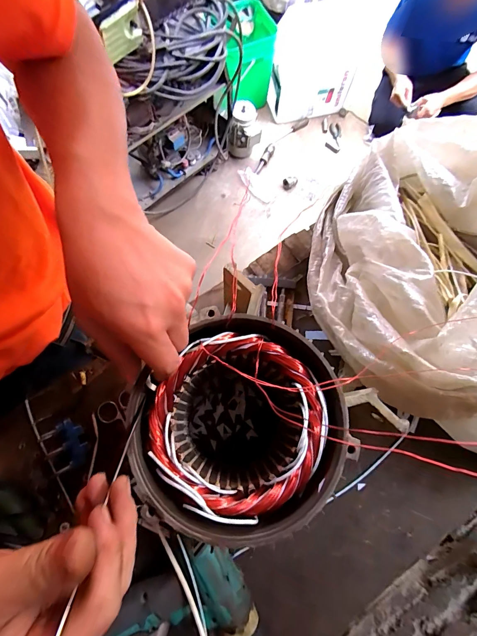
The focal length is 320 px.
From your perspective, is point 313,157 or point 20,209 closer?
point 20,209

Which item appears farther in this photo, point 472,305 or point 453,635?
point 453,635

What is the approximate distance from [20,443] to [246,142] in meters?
1.519

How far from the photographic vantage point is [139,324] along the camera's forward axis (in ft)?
0.689

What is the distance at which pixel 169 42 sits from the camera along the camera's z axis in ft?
3.451

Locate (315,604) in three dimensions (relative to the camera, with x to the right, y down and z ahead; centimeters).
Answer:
(9.8, 36.6, 41.5)

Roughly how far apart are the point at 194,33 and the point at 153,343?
1376 mm

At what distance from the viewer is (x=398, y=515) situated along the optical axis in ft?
1.469

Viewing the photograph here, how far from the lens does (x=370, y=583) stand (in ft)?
1.384

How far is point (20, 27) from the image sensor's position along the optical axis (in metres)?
0.217

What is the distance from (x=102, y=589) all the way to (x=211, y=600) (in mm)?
277

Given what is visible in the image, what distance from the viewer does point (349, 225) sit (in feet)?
1.370

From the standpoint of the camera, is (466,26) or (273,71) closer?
(466,26)

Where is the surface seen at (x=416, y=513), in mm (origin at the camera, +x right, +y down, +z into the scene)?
(246, 270, 448)

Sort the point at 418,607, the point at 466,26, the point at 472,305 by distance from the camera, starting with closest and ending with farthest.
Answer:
the point at 472,305
the point at 418,607
the point at 466,26

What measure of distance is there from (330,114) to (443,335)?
1891 mm

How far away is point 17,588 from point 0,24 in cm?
32.4

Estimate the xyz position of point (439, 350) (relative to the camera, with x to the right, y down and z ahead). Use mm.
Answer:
(186, 31, 301)

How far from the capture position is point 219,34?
1.091 m

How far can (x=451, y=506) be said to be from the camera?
17.58 inches

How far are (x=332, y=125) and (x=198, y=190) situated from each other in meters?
0.819

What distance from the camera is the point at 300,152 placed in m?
1.687

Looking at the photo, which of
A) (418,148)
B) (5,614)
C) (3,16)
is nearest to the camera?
(5,614)
